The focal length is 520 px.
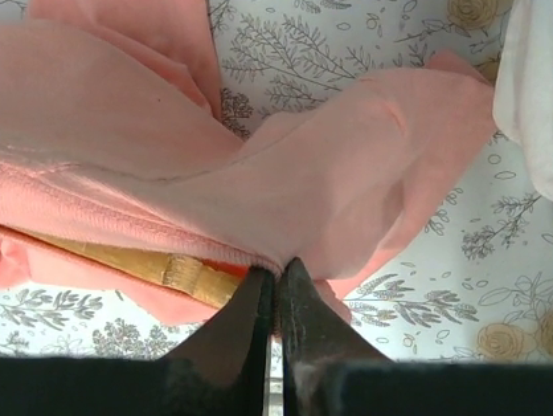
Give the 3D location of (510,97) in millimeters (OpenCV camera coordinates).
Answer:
(105, -50, 231)

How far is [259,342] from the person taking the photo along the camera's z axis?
0.292 ft

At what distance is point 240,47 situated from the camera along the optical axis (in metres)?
0.33

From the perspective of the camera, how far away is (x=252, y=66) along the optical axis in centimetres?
33.3

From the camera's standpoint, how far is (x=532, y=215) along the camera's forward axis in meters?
0.30

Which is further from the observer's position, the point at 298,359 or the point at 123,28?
the point at 123,28

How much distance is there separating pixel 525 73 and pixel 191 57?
0.21 m

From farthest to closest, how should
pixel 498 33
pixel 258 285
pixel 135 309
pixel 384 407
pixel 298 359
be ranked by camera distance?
1. pixel 135 309
2. pixel 498 33
3. pixel 258 285
4. pixel 298 359
5. pixel 384 407

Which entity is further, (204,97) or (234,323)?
(204,97)

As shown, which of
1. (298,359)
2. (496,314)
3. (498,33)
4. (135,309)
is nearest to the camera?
(298,359)

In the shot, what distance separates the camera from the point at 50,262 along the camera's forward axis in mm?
400

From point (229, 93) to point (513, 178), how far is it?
18.4 cm

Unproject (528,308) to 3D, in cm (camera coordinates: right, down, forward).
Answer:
(15.4, 6.1, 31.3)

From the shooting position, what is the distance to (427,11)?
0.962ft

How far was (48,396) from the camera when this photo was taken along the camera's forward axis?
0.109ft

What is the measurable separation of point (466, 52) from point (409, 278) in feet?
0.47

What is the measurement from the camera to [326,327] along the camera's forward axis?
3.68 inches

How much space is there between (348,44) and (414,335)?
0.19 metres

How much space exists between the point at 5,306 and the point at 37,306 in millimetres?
35

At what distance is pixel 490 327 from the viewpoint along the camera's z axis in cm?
32.3

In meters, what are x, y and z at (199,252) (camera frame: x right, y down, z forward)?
(-0.020, 0.011, 0.135)

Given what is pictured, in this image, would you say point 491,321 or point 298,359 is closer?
point 298,359

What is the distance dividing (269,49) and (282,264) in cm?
22.4
